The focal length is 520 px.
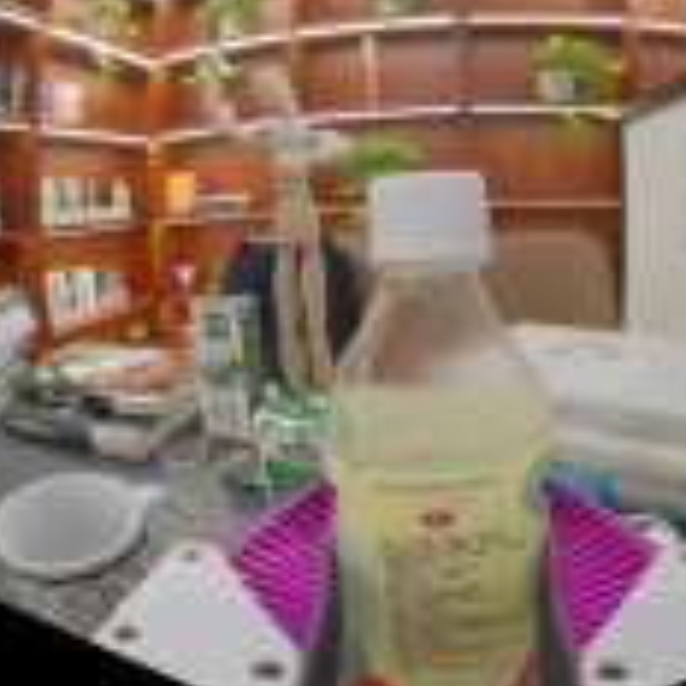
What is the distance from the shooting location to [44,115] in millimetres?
1859

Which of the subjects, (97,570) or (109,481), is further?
(109,481)

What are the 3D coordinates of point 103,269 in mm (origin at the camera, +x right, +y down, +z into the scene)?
(-1217, -323, 2378)

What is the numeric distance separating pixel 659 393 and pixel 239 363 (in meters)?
0.343

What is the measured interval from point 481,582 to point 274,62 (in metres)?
2.662

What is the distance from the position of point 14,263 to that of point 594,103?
2664mm

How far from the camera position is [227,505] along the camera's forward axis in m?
0.376

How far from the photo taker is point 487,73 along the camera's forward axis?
2.079 m

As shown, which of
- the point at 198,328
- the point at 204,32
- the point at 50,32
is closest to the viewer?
the point at 198,328

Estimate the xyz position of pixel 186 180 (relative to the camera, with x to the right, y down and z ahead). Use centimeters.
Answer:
(-82.2, -79.0, 245.8)

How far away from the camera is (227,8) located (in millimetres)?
2096

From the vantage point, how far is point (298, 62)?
217.4 cm

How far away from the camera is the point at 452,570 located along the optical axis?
0.104 metres

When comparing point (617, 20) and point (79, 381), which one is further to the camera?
point (617, 20)

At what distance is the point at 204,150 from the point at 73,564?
2684 millimetres

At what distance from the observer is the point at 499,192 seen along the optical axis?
7.189 ft

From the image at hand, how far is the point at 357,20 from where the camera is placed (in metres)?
2.019

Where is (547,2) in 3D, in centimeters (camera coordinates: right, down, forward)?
(92.2, -160.7, 192.4)

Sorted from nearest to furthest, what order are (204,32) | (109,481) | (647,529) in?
(109,481)
(647,529)
(204,32)

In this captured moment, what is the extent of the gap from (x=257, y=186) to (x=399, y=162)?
2.555ft

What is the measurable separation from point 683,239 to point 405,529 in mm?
935

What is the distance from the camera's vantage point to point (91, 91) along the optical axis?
2.138 metres
